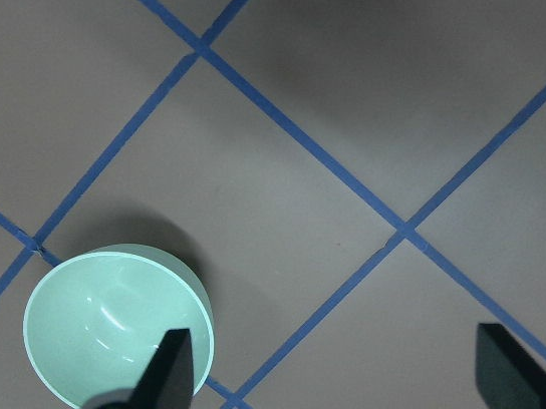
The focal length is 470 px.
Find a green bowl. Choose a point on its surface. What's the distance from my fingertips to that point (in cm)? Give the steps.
Where the fingertips would meet: at (330, 336), depth ≈ 16.0 cm
Green bowl: at (98, 314), depth ≈ 40.8 cm
Forward = object depth - fingertip depth = 40.8 - 16.0 = 24.8 cm
Right of the fingertips ≈ -18.4 cm
Down from the fingertips ≈ 6.9 cm
Straight-line distance = √(forward² + right² + down²) = √(24.8² + (-18.4)² + 6.9²) = 31.6 cm
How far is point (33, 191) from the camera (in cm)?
39.9
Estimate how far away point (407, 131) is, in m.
0.386
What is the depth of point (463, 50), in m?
0.373
